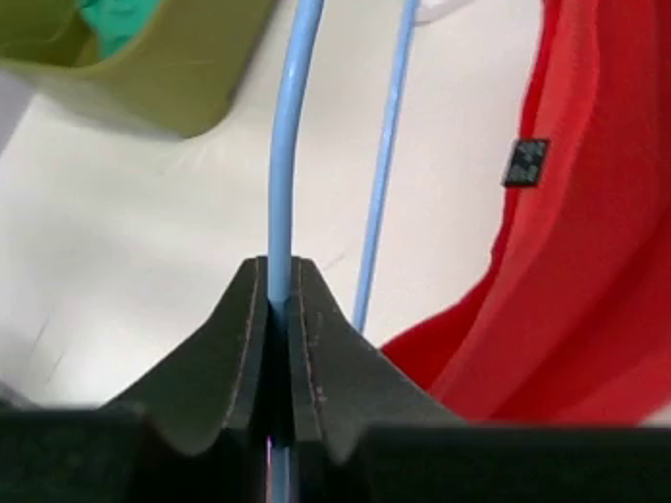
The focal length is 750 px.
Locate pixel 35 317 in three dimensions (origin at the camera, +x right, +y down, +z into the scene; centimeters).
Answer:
(-31.8, 6.9, 78.6)

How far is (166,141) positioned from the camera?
2.624 ft

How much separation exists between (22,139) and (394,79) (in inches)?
19.26

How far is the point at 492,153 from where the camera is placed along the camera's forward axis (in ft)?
2.109

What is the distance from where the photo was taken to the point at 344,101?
72.3 cm

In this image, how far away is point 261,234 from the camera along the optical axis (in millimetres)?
708

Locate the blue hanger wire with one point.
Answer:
(303,58)

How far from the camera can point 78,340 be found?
2.467 ft

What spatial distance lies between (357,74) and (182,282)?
265mm

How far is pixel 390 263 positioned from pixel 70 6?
0.507m

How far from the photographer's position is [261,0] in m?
0.770

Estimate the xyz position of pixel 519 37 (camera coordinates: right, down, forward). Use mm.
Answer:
(165, -192, 671)

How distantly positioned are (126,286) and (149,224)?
0.068 meters

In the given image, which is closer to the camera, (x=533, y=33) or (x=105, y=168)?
(x=533, y=33)

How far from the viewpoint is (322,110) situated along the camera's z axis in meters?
0.731

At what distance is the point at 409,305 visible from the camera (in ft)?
2.054

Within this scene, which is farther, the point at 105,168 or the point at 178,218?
the point at 105,168

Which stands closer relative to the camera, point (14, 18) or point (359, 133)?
point (359, 133)
